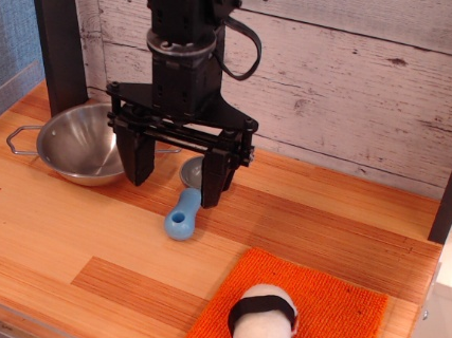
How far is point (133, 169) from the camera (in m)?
0.433
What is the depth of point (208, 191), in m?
0.416
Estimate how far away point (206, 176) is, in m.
0.407
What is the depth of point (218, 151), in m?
0.391
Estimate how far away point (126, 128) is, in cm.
41.1
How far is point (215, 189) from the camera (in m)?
0.411
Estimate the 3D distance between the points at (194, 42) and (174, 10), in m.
0.020
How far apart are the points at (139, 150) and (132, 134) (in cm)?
1.9
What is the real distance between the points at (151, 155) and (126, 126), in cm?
4.6
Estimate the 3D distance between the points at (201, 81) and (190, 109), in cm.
1.7
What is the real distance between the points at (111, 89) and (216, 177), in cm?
8.8
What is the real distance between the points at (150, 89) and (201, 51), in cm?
6.4
